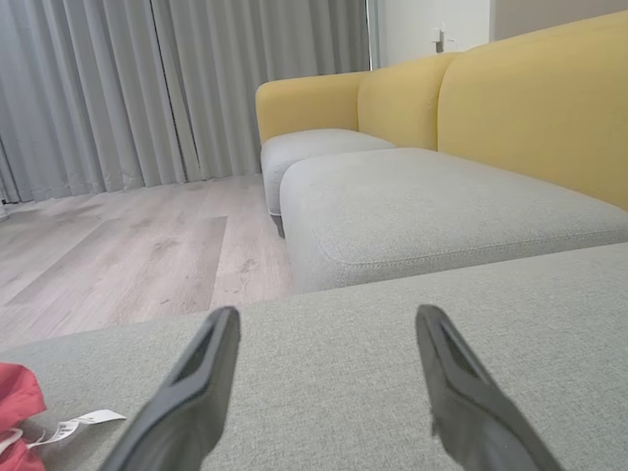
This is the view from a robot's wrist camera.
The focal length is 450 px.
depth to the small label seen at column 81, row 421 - 0.9 ft
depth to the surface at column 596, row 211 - 2.4 ft
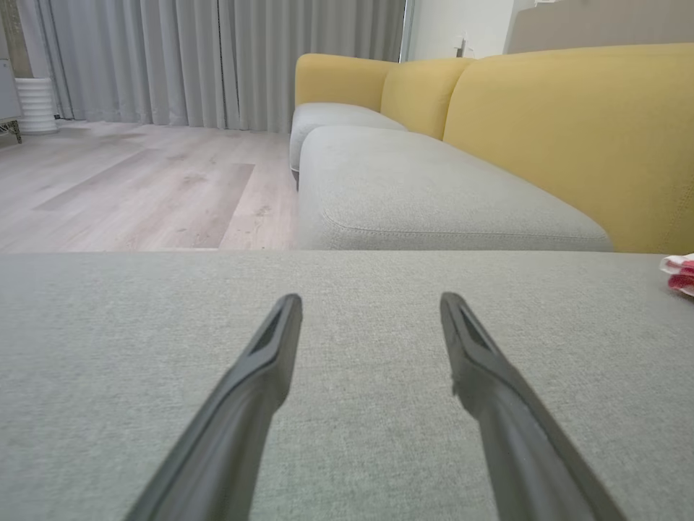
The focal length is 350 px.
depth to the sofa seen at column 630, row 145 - 2.1 ft
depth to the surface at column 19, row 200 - 4.6 ft
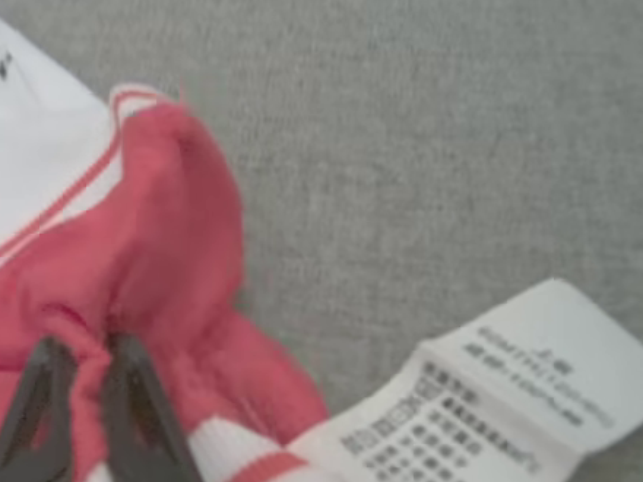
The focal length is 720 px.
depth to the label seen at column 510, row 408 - 0.4 ft
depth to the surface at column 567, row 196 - 0.6 ft
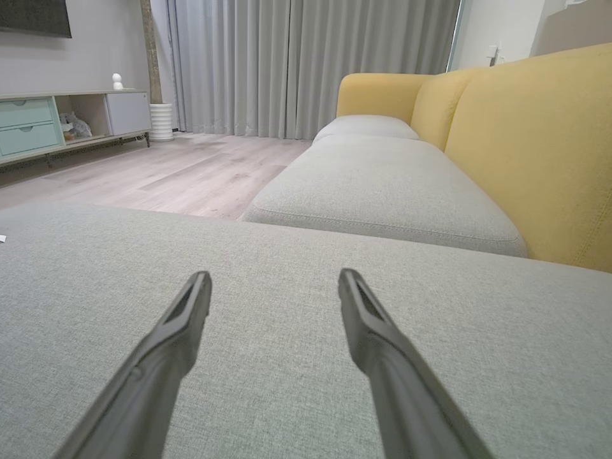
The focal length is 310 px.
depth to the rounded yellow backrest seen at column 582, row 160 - 1.8 ft
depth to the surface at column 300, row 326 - 0.8 ft
